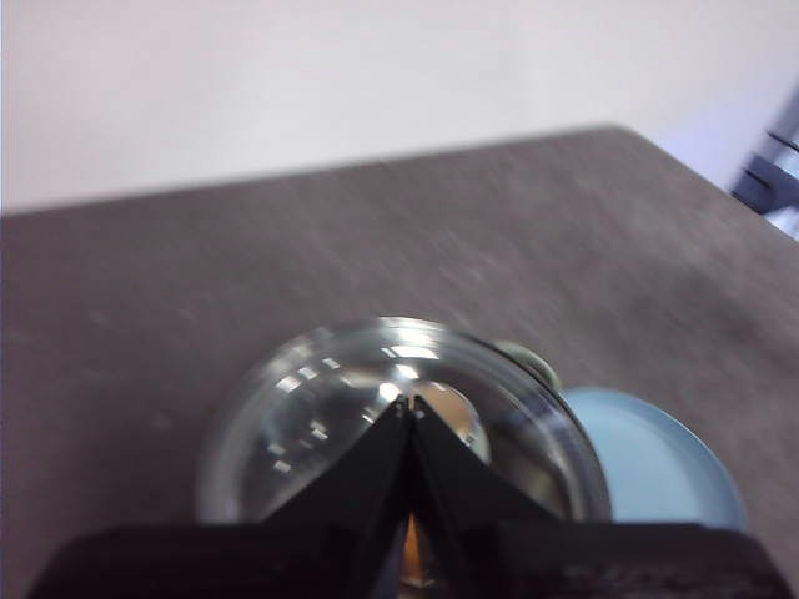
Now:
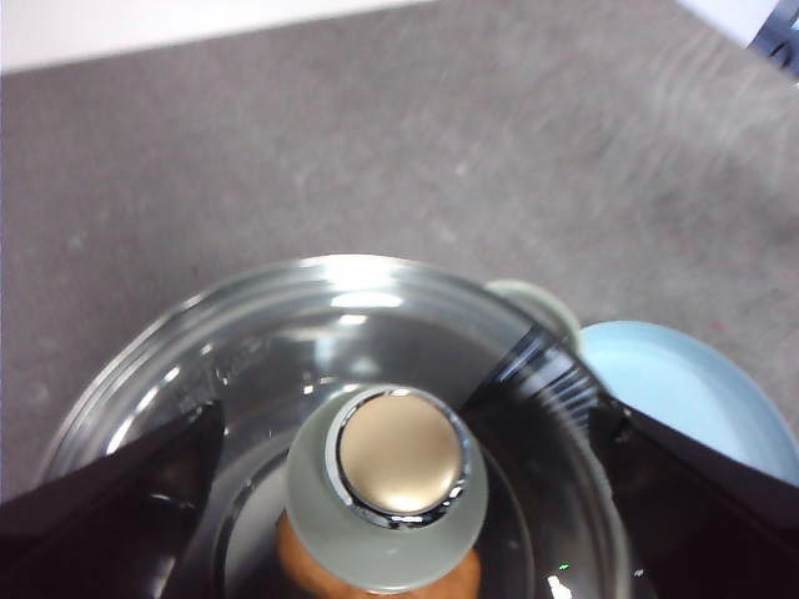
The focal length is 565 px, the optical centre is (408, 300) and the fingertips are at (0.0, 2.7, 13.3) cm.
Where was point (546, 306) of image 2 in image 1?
[535, 363]
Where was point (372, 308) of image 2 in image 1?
[414, 357]
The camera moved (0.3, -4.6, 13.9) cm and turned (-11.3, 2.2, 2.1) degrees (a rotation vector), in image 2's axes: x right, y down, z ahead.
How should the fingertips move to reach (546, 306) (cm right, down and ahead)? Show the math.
In image 1: (535, 363)
Lens distortion: small
Without the rotation = (535, 363) rotated by (11.3, -2.2, -2.1) degrees = (512, 247)
Disparity in y = 247 - 306 = -59 px
Pixels from centre = 247 - 300 = -53 px
Depth = (focal length · move down - pixels from centre · move ahead) / disparity = (565 · (-4.6) - (-53) · 13.9) / (-59) = (-2599 - (-736.7)) / (-59) = -1862.3 / (-59) = 31.6 cm
Right of the camera = (x - centre x) · depth / focal length = (546 - 408) · 31.6 / 565 = 7.7 cm
Down from the camera = (y - centre y) · depth / focal length = (306 - 300) · 31.6 / 565 = 0.3 cm
Offset = (right, down, depth) - fingertips = (7.7, 0.3, 31.6) - (0.0, 2.7, 13.3) = (7.7, -2.4, 18.3) cm
Between the fingers? no
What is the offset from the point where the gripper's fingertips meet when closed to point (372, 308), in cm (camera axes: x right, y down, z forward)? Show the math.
In image 1: (414, 357)
Lens distortion: small
Without the rotation = (414, 357) rotated by (11.3, -2.2, -2.1) degrees = (392, 245)
Disparity in y = 245 - 308 = -63 px
Pixels from centre = 245 - 300 = -55 px
Depth = (focal length · move down - pixels from centre · move ahead) / disparity = (565 · (-4.6) - (-55) · 13.9) / (-63) = (-2599 - (-764.5)) / (-63) = -1834.5 / (-63) = 29.1 cm
Right of the camera = (x - centre x) · depth / focal length = (372 - 408) · 29.1 / 565 = -1.9 cm
Down from the camera = (y - centre y) · depth / focal length = (308 - 300) · 29.1 / 565 = 0.4 cm
Offset = (right, down, depth) - fingertips = (-1.9, 0.4, 29.1) - (0.0, 2.7, 13.3) = (-1.9, -2.3, 15.8) cm
Between the fingers? no
